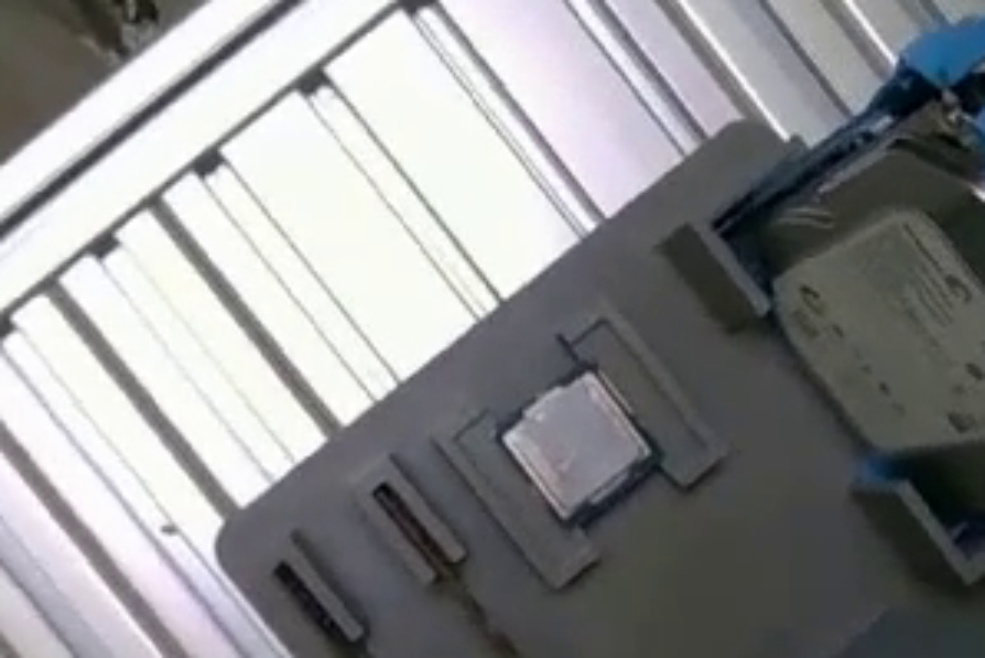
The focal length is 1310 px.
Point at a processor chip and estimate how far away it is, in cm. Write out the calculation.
Location: (576, 444)
Edge pixels: (540, 395), (615, 495)
Size in pixels = sqrt((615 - 540)^2 + (495 - 395)^2) = 125 px
Actual size ≈ 3.6 cm
Depth = focal length * actual size / size in pixels = 1310 * 3.6 / 125 = 37.7 cm
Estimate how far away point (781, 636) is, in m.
0.390
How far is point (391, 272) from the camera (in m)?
0.391
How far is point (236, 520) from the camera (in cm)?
38.6
